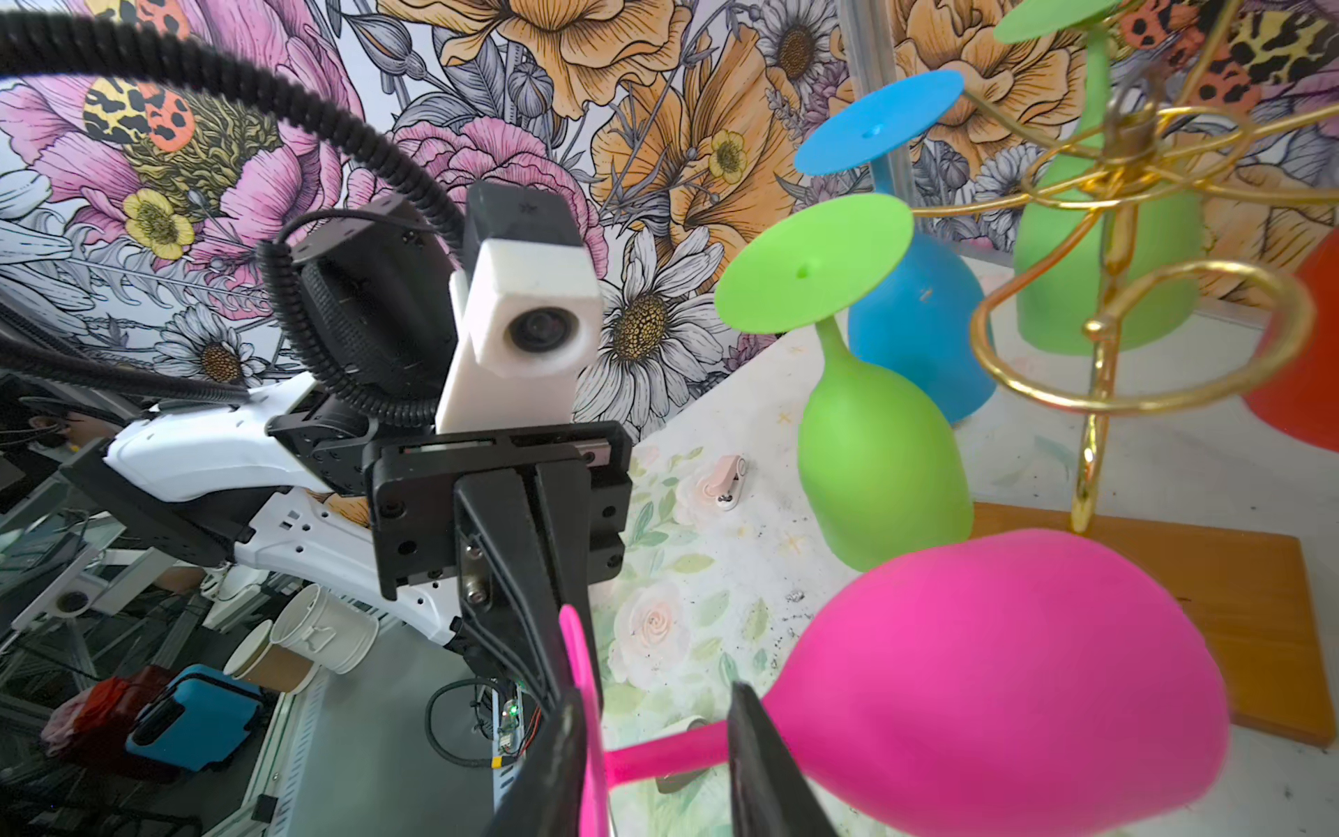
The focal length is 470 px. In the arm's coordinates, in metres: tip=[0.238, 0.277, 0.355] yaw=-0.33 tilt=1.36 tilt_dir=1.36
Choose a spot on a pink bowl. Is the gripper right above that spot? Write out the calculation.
Pink bowl: pixel (1015, 674)
Where the gripper would land: (702, 752)
Offset right in the image ≈ 0.071 m
Offset up in the image ≈ 0.011 m
Image right, in the arm's axes = (cos(yaw), sin(yaw)) = (cos(-0.33), sin(-0.33)) = (0.946, -0.324)
Image up, in the arm's axes = (-sin(yaw), cos(yaw)) = (0.324, 0.946)
Move = offset right * image right + offset up * image up = 0.071 * (0.946, -0.324) + 0.011 * (0.324, 0.946) = (0.071, -0.013) m
Target = tip + move = (0.238, 0.277) + (0.071, -0.013) = (0.309, 0.264) m
Length of the move = sqrt(0.071^2 + (-0.013)^2) = 0.072 m
Lined up (within 0.02 m)? 0.072 >= 0.02, so no
